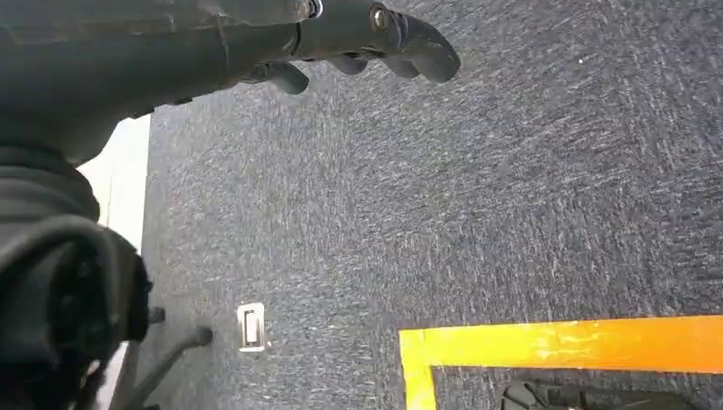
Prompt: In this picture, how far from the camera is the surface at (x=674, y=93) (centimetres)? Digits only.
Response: 47.2

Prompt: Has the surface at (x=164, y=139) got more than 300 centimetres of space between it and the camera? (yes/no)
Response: No.

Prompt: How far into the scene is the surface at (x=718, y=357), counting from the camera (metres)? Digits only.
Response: 0.416

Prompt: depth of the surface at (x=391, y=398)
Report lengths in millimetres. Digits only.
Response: 712

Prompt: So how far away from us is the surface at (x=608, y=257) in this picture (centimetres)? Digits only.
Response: 49.7

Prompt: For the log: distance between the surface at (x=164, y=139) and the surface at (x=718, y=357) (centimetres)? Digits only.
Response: 170.5

